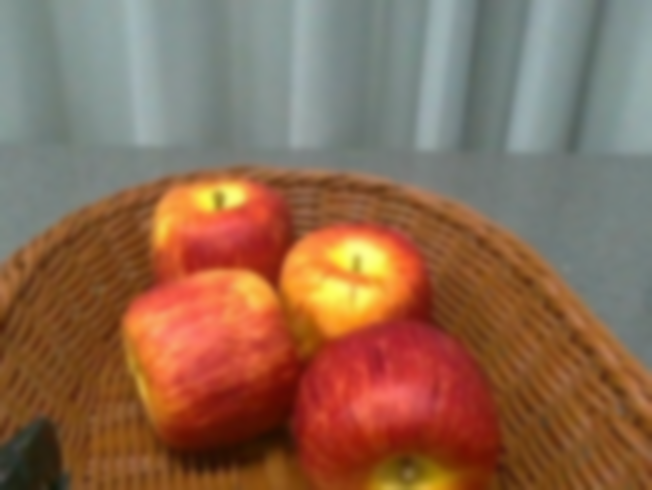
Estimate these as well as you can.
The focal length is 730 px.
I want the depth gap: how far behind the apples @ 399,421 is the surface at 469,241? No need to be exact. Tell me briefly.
Close to 13 centimetres.
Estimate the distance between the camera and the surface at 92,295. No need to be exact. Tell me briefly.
34 centimetres or so.
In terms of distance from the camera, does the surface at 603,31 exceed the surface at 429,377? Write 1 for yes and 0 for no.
1
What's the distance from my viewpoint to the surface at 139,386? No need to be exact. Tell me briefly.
I'd estimate 27 centimetres.
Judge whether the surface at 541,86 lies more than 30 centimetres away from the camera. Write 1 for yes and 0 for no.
1
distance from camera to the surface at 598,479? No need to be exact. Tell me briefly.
Somewhere near 24 centimetres.
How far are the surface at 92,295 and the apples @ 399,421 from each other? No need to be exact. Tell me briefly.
Straight line: 18 centimetres.
